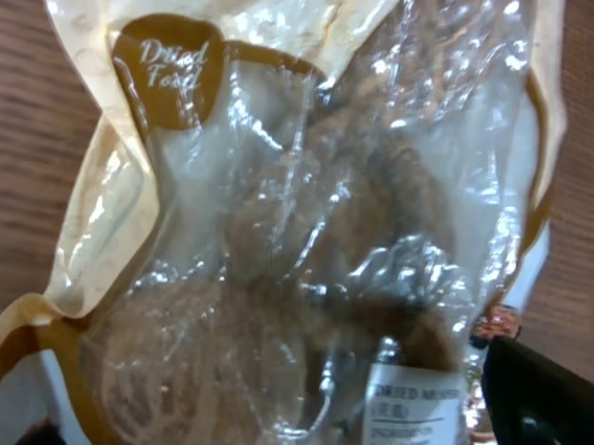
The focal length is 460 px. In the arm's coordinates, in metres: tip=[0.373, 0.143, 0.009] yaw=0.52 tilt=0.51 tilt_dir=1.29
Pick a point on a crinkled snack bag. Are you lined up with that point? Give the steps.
Crinkled snack bag: at (282, 92)
Where the gripper would land: (240, 323)
Offset right in the image ≈ 0.009 m
Offset up in the image ≈ 0.056 m
Image right, in the arm's axes = (cos(yaw), sin(yaw)) = (cos(0.52), sin(0.52)) = (0.868, 0.497)
Image up, in the arm's axes = (-sin(yaw), cos(yaw)) = (-0.497, 0.868)
Move = offset right · image right + offset up · image up = 0.009 · (0.868, 0.497) + 0.056 · (-0.497, 0.868) = (-0.020, 0.053) m
Goal = tip + move = (0.373, 0.143) + (-0.020, 0.053) = (0.353, 0.196) m
Length of the move = √((-0.020)² + 0.053²) = 0.057 m
Lined up (within 0.02 m)? 0.057 ≥ 0.02, so no
